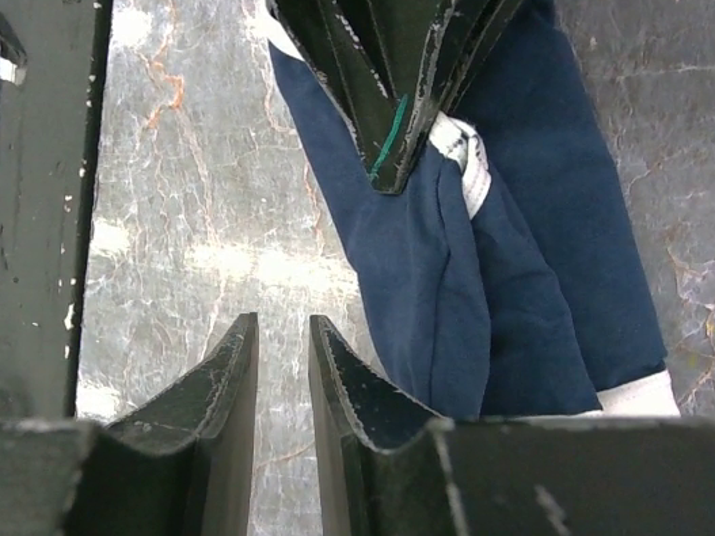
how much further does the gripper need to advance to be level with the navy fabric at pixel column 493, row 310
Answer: 1.4 centimeters
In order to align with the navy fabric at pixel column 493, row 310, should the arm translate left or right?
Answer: right
